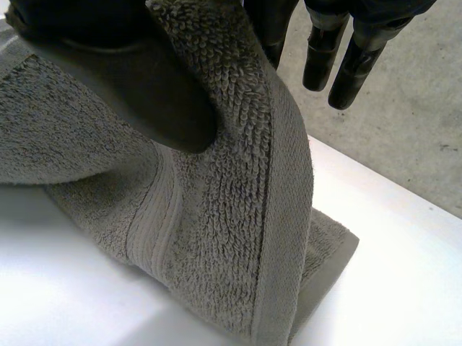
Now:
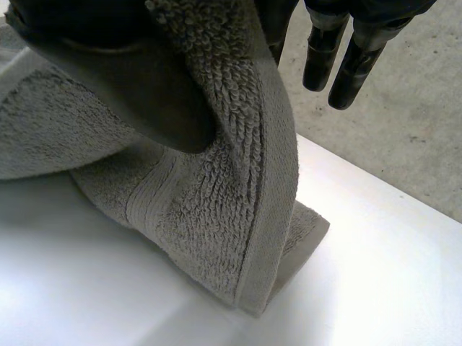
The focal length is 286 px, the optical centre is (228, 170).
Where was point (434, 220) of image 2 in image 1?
out of view
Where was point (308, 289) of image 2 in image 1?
[341, 313]
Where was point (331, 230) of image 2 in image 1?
[361, 246]
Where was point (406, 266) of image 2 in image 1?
[444, 287]
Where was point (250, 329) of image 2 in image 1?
out of view
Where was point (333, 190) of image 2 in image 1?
[358, 201]
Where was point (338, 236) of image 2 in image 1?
[368, 251]
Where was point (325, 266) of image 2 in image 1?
[357, 286]
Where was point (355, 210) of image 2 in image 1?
[384, 223]
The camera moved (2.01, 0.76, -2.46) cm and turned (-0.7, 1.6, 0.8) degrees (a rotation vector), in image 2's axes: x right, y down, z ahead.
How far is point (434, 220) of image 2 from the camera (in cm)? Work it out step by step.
In image 1: out of view, so can't triangulate
Estimated depth ~ 53.6 cm
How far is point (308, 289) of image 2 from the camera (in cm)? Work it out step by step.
In image 1: (341, 313)
Lens distortion: small
Without the rotation = (341, 313) rotated by (0.7, -1.6, -0.8) degrees = (333, 306)
Disparity in x = 333 - 308 = 25 px
Pixels from centre = 333 - 228 = 105 px
Depth = (focal length * move right - pixels from centre * move ahead) / disparity = (286 * 2.01 - 105 * (-2.46)) / 25 = (574.86 - (-258.3)) / 25 = 833.16 / 25 = 33.3 cm
